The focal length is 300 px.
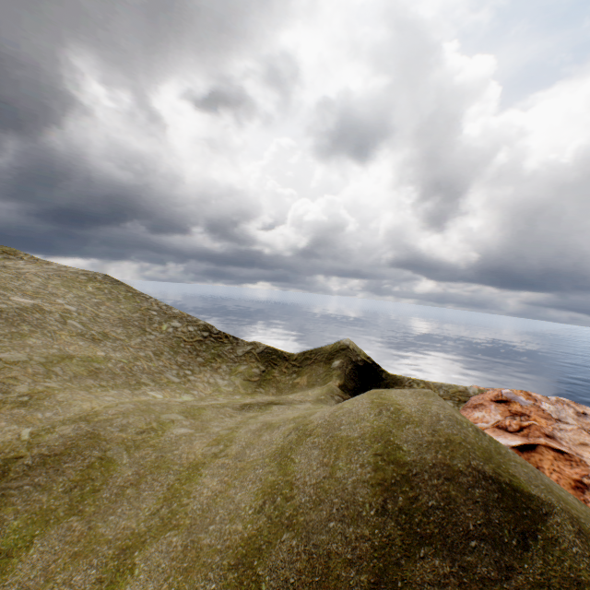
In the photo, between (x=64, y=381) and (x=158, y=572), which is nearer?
(x=158, y=572)

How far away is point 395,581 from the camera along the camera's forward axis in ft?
19.6

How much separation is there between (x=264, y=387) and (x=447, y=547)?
23005mm

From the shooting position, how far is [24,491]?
8719 millimetres

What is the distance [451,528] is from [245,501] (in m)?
5.11

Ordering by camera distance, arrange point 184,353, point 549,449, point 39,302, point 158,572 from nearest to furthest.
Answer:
point 158,572 → point 549,449 → point 39,302 → point 184,353

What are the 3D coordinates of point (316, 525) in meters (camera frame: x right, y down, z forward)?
(0.51, 5.48, 7.00)

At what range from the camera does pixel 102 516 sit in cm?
830

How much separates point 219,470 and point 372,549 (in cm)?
539

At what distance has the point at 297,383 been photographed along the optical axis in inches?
1132

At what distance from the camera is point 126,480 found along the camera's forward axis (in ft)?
31.2

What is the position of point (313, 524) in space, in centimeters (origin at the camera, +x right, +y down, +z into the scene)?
(45, 547, 704)

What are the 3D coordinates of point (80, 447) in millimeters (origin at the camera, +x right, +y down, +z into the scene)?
(-7589, 5402, 10445)

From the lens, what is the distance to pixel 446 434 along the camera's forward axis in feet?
28.5

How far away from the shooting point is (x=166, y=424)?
12984 mm

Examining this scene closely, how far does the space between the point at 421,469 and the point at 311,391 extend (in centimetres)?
1851

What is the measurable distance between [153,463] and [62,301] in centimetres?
2193

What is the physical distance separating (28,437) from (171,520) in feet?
22.1

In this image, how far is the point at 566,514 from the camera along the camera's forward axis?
714cm

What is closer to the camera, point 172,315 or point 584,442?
point 584,442

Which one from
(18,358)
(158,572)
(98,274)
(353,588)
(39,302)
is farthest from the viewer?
(98,274)

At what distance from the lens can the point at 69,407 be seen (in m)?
13.1
